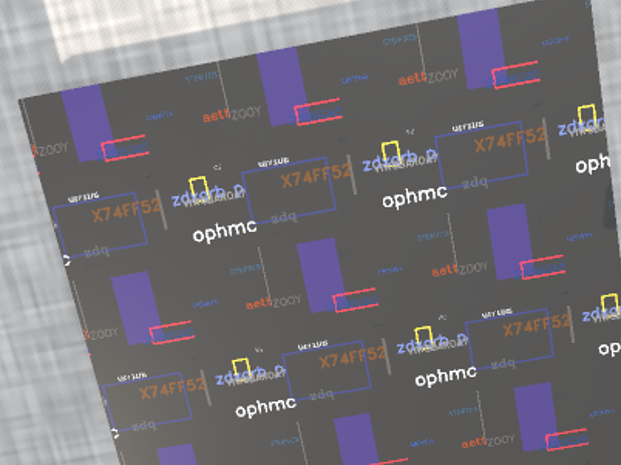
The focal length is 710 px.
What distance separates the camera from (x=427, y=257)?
0.700ft

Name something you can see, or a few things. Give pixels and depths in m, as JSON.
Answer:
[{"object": "book", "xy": [362, 312], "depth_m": 0.219}]

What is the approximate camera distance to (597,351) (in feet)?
0.70

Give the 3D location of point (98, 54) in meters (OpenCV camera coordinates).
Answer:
(-0.064, -0.054, 0.222)

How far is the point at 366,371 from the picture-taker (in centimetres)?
22.2

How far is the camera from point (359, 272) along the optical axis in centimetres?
21.6

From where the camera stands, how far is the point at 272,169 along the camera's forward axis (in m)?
0.21

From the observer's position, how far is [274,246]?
21.7 cm

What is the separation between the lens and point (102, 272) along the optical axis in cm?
22.3

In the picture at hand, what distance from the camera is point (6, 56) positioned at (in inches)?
8.84
